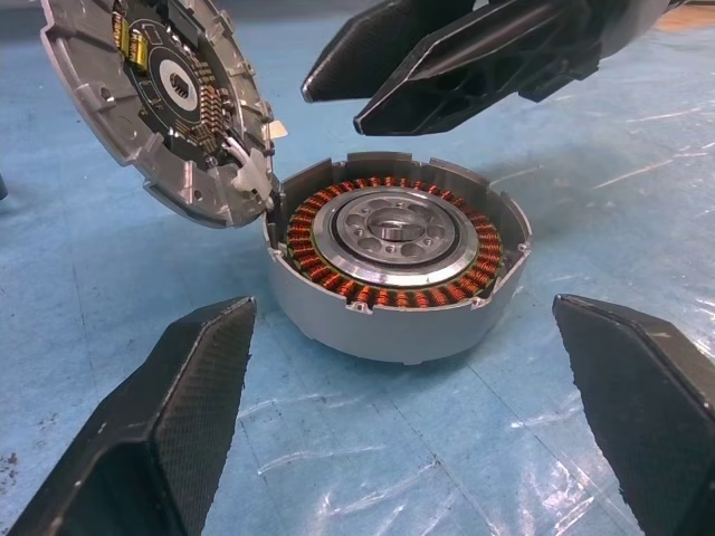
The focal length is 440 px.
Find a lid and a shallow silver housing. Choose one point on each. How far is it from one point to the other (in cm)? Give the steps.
Lid: at (154, 73), depth ≈ 12.6 cm
Shallow silver housing: at (383, 334), depth ≈ 13.1 cm
Offset across the image ≈ 10.2 cm
Depth offset = 13.1 − 12.6 = 0.5 cm
Straight-line distance = √(offset across the image² + depth offset²) = √(10.2² + 0.5²) = 10.2 cm
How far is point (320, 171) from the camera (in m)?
0.182
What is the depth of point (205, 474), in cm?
7.4
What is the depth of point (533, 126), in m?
0.321
